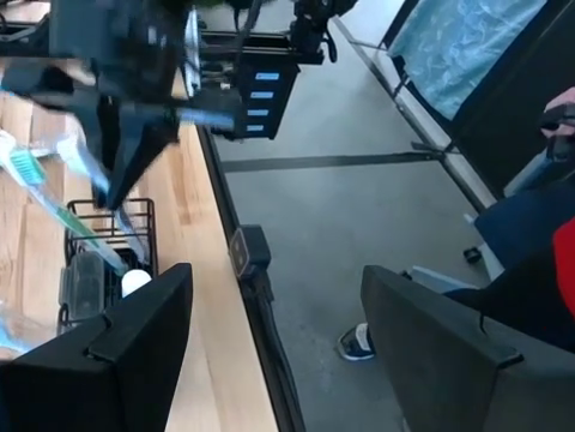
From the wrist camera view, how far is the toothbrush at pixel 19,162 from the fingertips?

Approximately 218 millimetres.

